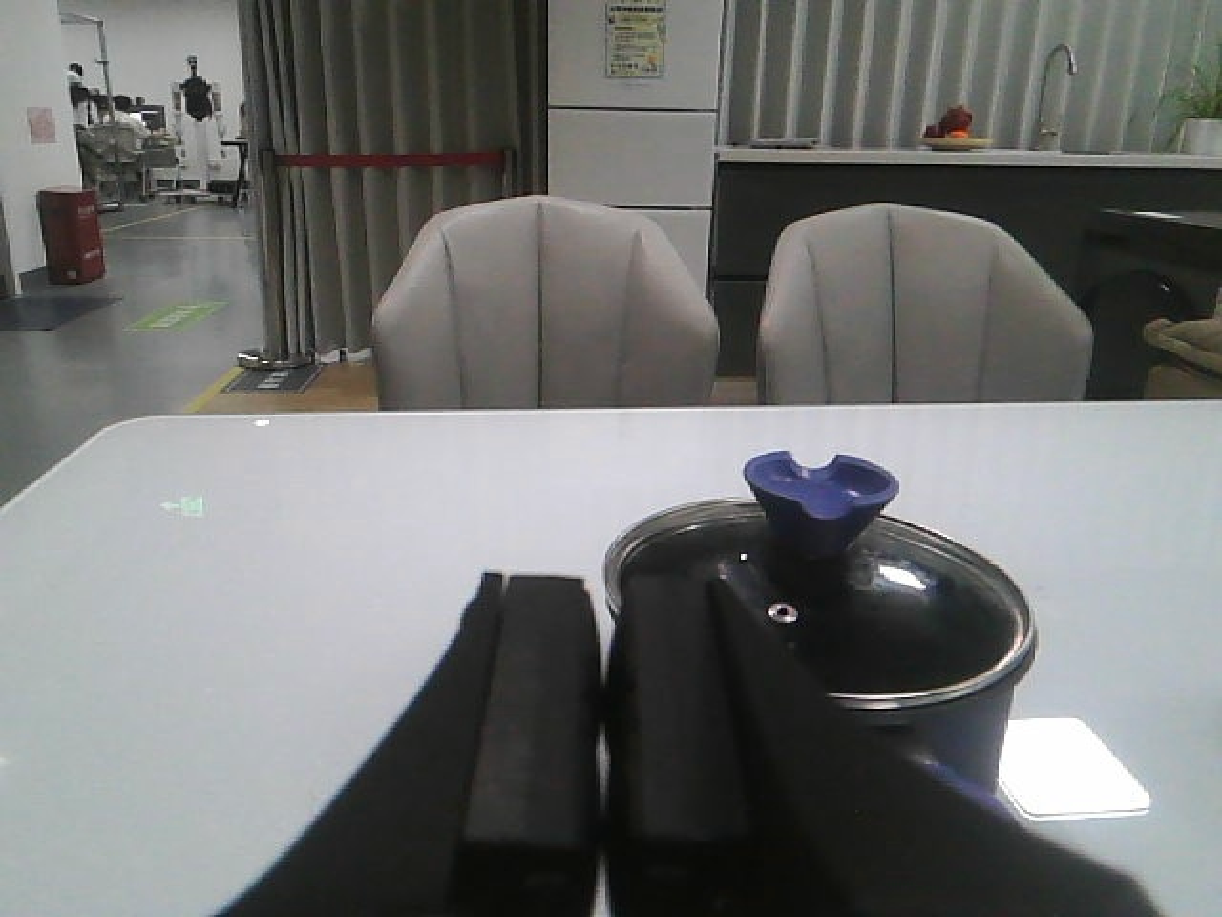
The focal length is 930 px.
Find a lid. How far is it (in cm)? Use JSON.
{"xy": [905, 619], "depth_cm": 35.8}
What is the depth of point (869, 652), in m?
0.334
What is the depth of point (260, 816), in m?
0.379
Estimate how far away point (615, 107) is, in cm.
291.5
